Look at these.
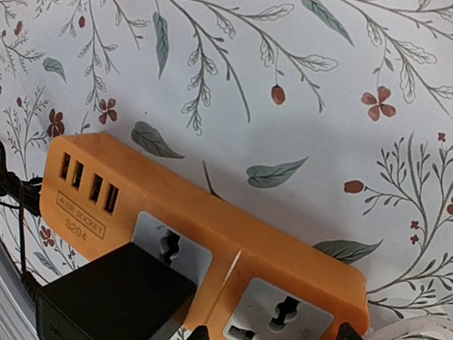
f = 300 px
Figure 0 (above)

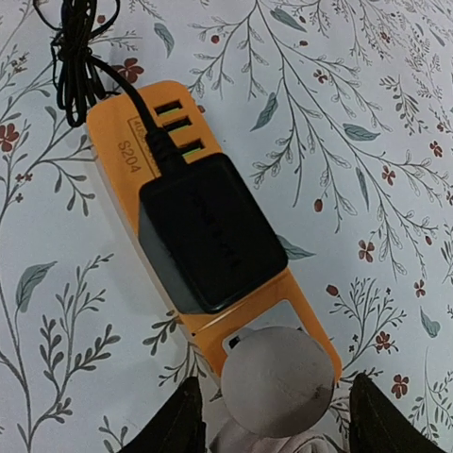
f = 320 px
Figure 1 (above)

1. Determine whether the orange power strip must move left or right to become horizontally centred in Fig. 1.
right
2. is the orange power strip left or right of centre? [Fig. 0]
left
